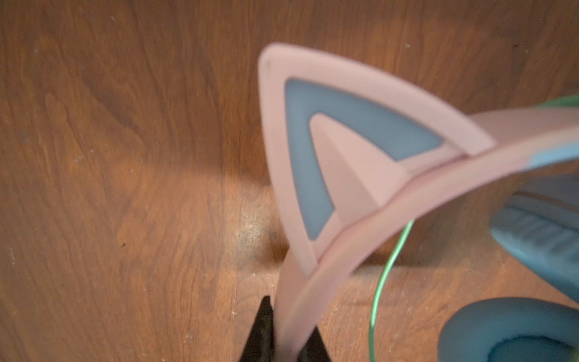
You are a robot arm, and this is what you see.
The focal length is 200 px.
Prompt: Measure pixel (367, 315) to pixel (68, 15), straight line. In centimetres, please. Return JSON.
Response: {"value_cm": 27.9}

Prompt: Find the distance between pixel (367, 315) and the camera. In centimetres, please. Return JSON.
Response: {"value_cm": 19.1}

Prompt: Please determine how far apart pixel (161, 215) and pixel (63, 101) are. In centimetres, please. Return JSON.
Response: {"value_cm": 7.7}

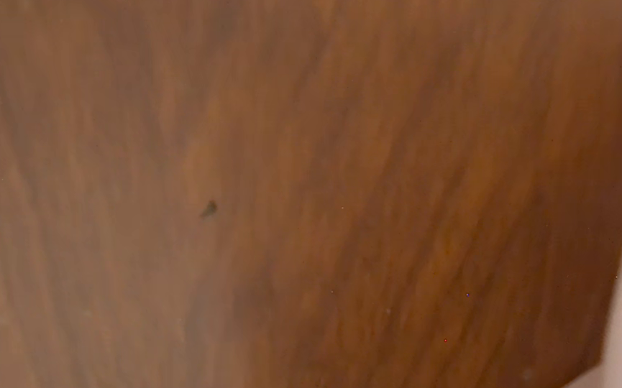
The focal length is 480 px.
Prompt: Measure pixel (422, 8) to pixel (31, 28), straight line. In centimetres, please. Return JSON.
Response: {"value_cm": 5.4}

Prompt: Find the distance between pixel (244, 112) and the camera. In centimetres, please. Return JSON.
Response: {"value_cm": 7.6}

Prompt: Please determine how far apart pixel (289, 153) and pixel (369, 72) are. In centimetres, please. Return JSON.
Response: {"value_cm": 1.6}

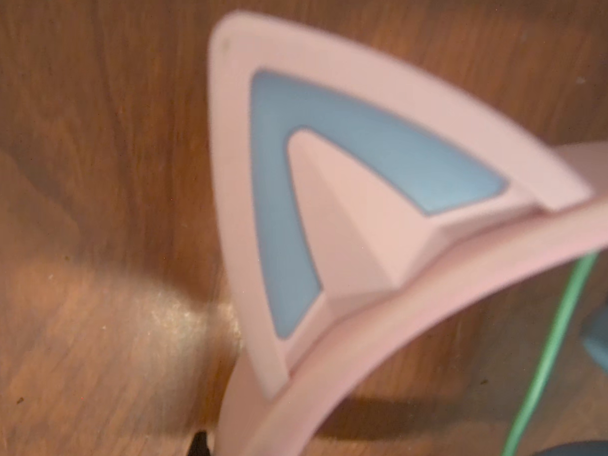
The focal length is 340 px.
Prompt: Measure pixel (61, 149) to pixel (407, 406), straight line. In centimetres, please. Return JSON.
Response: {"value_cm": 16.8}

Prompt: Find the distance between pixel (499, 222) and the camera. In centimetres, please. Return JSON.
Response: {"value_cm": 5.6}

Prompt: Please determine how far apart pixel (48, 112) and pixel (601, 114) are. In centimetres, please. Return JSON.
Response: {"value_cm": 17.2}

